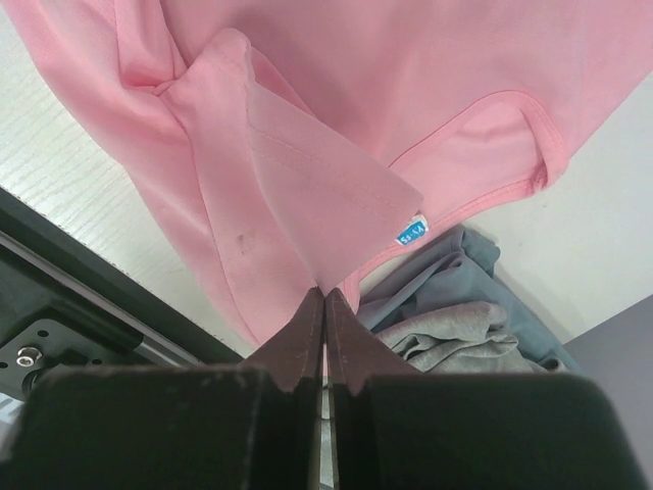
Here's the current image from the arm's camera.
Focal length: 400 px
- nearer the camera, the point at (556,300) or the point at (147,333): the point at (147,333)
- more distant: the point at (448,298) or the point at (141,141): the point at (448,298)
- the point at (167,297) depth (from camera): 270 mm
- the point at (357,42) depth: 206 mm
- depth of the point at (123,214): 232 mm
